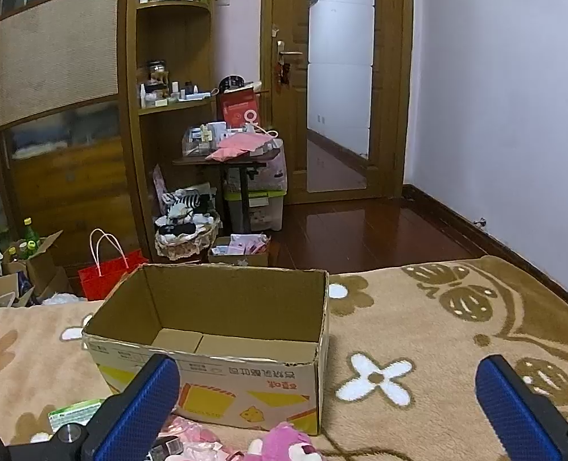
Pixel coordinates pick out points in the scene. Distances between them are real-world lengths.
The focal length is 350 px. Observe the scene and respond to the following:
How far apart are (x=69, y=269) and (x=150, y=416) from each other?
5.464ft

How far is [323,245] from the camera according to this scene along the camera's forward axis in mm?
1708

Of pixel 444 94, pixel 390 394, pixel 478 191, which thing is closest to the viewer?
pixel 390 394

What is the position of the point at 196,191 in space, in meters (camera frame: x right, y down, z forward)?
(-0.395, -0.175, 1.537)

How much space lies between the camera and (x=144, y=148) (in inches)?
52.73

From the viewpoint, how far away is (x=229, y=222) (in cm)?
172.3

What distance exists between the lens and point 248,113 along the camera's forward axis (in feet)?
5.705

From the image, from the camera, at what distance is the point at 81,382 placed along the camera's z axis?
38.0 centimetres

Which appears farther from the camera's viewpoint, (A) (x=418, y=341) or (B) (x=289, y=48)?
(B) (x=289, y=48)

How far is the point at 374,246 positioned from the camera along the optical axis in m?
1.691

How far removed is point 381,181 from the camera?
2.225m

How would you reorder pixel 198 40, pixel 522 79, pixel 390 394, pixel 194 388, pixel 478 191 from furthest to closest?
pixel 478 191 → pixel 198 40 → pixel 522 79 → pixel 390 394 → pixel 194 388

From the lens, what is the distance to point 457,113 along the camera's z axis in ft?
5.406

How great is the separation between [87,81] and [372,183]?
1.760 metres

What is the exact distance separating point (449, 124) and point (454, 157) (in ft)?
0.620

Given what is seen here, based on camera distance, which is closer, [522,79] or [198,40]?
[522,79]

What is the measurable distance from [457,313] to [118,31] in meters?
1.423

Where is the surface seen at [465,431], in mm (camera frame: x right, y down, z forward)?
(177, 200, 274)

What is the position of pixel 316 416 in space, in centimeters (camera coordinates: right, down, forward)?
(2.7, 17.2, 29.2)

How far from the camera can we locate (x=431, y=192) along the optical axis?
200.0cm

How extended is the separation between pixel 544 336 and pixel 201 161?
118.6 centimetres

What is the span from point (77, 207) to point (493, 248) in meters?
1.961

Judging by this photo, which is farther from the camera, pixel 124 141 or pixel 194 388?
pixel 124 141
